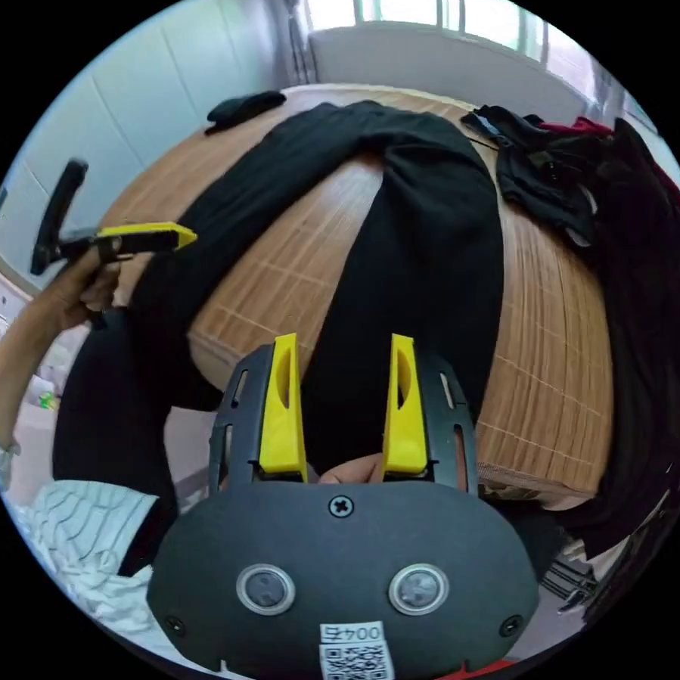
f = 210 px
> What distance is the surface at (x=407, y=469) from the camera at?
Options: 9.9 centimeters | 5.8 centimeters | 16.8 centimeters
5.8 centimeters
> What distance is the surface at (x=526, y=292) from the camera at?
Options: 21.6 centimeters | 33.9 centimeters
21.6 centimeters
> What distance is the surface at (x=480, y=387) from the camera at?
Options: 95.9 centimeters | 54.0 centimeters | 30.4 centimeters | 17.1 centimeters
17.1 centimeters
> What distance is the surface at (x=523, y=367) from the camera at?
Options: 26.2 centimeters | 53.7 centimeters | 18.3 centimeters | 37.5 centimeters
18.3 centimeters
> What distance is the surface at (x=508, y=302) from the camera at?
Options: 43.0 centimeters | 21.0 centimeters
21.0 centimeters
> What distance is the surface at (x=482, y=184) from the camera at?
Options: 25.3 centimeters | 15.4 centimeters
25.3 centimeters
